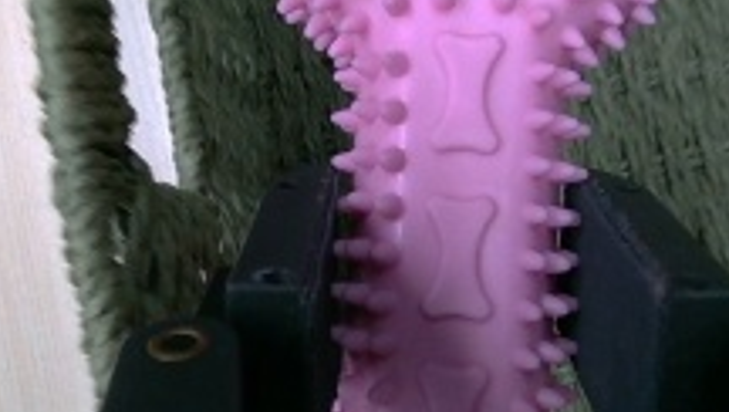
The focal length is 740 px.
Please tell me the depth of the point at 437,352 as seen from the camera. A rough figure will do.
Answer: 3 in
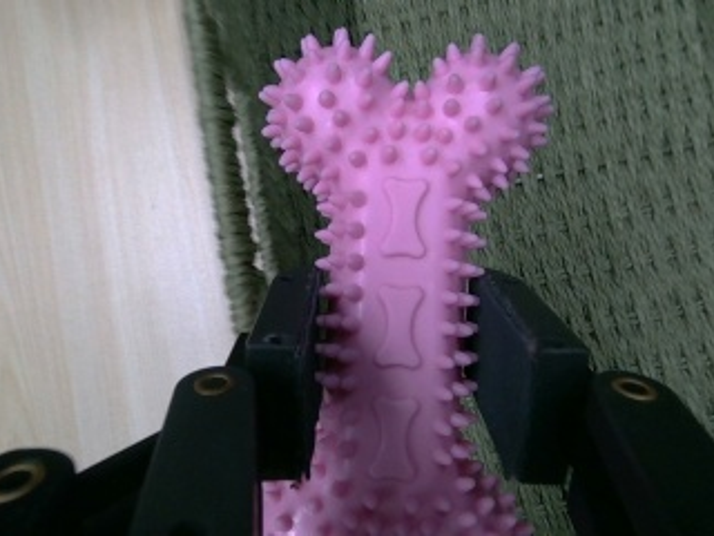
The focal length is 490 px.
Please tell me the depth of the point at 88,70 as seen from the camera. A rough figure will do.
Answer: 11 in
